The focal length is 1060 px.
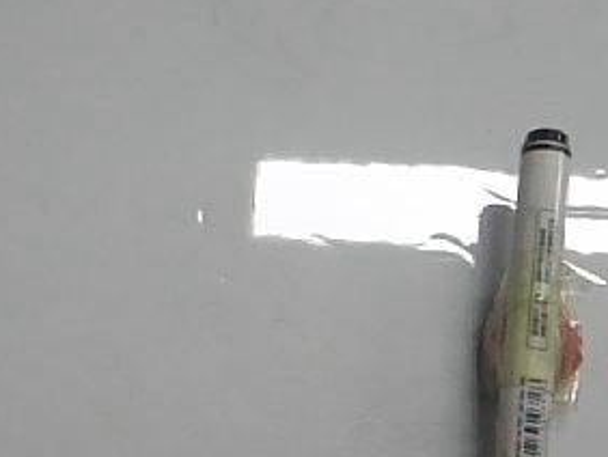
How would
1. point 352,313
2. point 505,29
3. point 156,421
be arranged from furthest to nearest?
1. point 505,29
2. point 352,313
3. point 156,421

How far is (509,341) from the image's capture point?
0.313 m

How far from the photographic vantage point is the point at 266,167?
0.347m

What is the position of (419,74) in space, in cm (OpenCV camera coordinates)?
(3.9, -5.3, 37.0)

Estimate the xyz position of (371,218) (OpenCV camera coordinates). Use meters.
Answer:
(0.022, -0.003, 0.344)

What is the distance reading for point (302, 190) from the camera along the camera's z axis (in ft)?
1.133

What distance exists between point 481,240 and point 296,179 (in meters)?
0.063

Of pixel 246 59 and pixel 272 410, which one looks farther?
pixel 246 59

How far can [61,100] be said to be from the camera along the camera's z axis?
0.348m

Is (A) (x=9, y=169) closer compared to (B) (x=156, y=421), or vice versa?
(B) (x=156, y=421)

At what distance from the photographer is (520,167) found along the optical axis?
1.103 feet

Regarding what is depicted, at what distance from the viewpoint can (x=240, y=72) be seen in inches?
14.22

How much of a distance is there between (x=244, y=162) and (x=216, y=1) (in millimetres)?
63

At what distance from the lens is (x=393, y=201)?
1.142ft

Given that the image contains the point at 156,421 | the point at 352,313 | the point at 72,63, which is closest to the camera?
the point at 156,421

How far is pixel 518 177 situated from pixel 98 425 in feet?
0.492

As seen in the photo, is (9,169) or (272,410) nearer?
(272,410)

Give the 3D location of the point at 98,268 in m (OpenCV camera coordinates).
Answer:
(-0.063, 0.012, 0.324)

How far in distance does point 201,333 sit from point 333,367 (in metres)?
0.041

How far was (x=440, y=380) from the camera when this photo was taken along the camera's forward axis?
32.4cm

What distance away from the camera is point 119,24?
36.3cm

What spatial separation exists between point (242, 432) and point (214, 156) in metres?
0.092

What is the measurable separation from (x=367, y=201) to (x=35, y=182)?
0.106 meters
